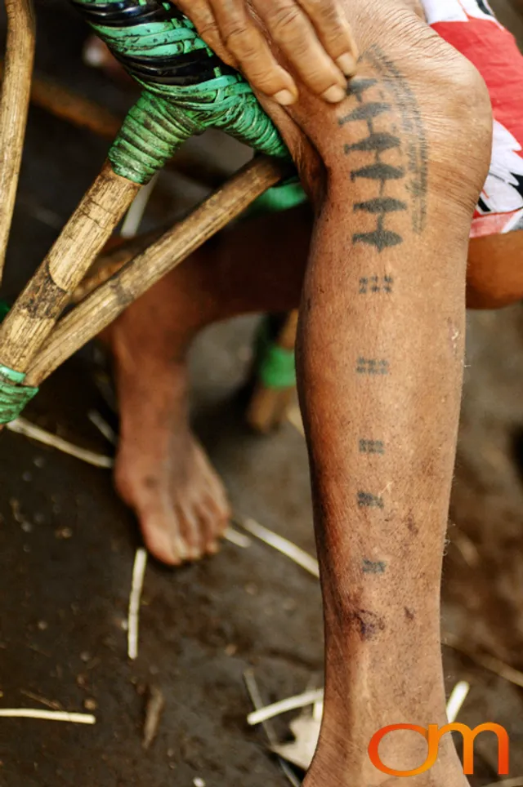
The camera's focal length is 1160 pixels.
<question>Can you tell how far the wooden cane at pixel (154, 264) is from the camera?</question>
<answer>Somewhere near 66.6cm.</answer>
<question>For this image, is the camera closer to the spot at pixel (364, 633) or not, when compared with the spot at pixel (84, 503)? Return a boolean.</question>
<answer>True</answer>
<question>Tell me the distance from the camera to the spot at pixel (144, 122).</question>
<answer>I'd say 64.4cm.</answer>
<question>How far does the camera sit from the spot at pixel (96, 224)?</question>
<answer>Roughly 64.4cm from the viewpoint.</answer>
<question>How far is the spot at pixel (84, 503) to the spot at pixel (364, 633)?</question>
<answer>Roughly 36.6cm in a straight line.</answer>
<question>Now find how far the spot at pixel (96, 224) is from the wooden cane at pixel (154, 264).</question>
<answer>roughly 4.3cm</answer>
